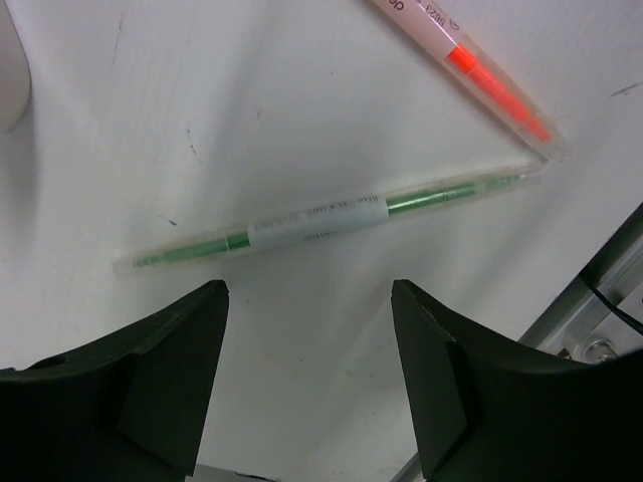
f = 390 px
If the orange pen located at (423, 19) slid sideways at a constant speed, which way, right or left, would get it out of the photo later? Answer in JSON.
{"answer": "left"}

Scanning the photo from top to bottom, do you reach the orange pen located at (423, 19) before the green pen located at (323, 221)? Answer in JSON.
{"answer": "yes"}

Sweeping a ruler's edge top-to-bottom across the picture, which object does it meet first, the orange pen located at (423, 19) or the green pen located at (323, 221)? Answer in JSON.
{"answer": "the orange pen"}

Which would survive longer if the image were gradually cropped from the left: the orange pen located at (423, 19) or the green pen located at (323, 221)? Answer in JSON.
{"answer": "the orange pen"}

